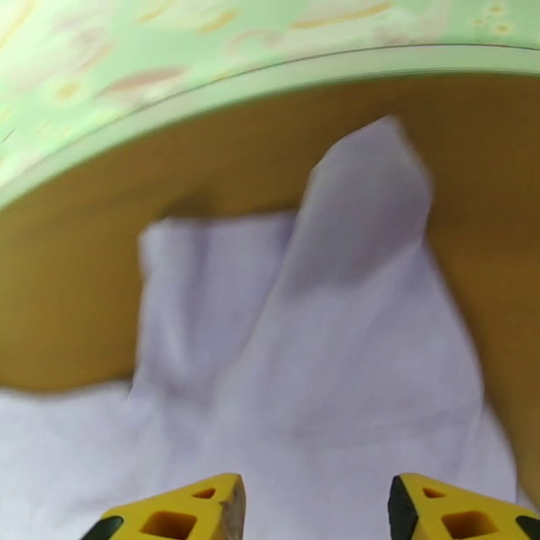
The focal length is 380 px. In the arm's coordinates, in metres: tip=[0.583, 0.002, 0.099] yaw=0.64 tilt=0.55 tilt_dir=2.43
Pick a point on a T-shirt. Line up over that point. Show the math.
T-shirt: at (338, 356)
Spot straight below the gripper: (353, 407)
Error right in the picture ≈ -0.006 m
Error up in the picture ≈ 0.025 m
Picture right, in the arm's axes = (cos(yaw), sin(yaw)) = (cos(0.64), sin(0.64)) = (0.802, 0.597)
Picture up, in the arm's axes = (-sin(yaw), cos(yaw)) = (-0.597, 0.802)
Move = error right * picture right + error up * picture up = -0.006 * (0.802, 0.597) + 0.025 * (-0.597, 0.802) = (-0.020, 0.016) m
New position = tip + move = (0.583, 0.002) + (-0.020, 0.016) = (0.563, 0.018) m
Distance to move = sqrt((-0.020)^2 + 0.016^2) = 0.026 m
Lined up before the move (within 0.02 m)? 0.026 >= 0.02, so no
